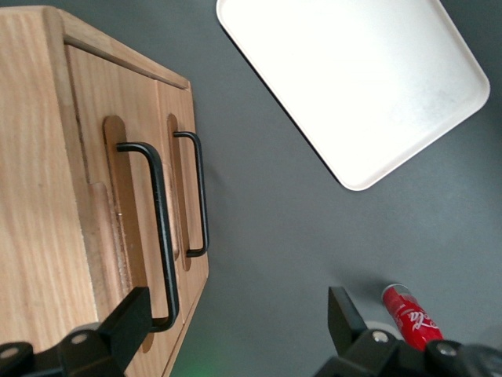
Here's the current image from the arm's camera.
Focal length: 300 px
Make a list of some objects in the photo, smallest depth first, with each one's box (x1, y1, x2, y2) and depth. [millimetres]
wooden cabinet: [0, 6, 208, 376], 192 mm
red soda can: [382, 284, 443, 350], 446 mm
white tray: [216, 0, 489, 190], 475 mm

